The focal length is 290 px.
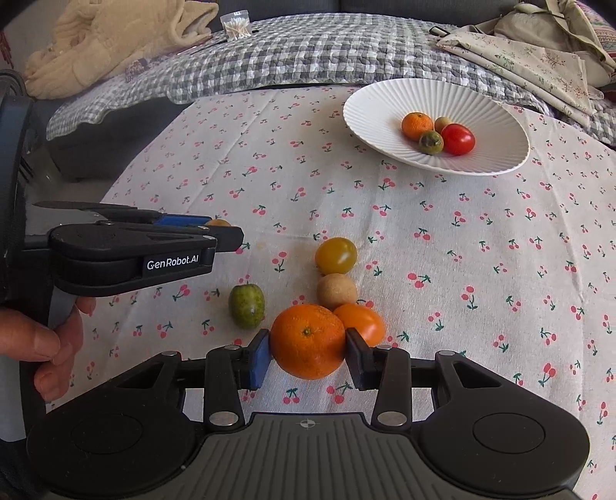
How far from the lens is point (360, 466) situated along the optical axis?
4.3 centimetres

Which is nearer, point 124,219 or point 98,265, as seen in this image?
point 98,265

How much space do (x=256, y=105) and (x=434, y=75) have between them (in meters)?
0.289

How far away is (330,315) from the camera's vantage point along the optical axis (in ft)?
0.435

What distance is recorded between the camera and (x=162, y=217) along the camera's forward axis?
0.618ft

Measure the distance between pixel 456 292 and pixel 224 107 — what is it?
45.1cm

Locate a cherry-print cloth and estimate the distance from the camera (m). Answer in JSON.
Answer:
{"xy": [269, 162], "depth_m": 0.316}

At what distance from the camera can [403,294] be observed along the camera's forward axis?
202 millimetres

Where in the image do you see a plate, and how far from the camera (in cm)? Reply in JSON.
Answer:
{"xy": [373, 112], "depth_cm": 30.1}

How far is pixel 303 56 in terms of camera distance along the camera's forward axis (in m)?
0.403

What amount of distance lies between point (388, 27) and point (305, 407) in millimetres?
736

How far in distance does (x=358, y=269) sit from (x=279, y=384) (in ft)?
0.343

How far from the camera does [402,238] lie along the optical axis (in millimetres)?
230

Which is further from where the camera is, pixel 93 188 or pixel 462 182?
pixel 93 188

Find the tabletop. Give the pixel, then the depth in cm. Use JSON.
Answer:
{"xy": [481, 239], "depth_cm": 21.7}

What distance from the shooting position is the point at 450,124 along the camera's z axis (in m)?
0.257

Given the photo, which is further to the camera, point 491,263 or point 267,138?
point 267,138

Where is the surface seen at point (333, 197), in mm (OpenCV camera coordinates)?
(23, -64, 263)

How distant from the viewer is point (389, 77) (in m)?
0.366

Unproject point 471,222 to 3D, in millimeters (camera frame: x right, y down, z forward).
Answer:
(147, -39, 228)
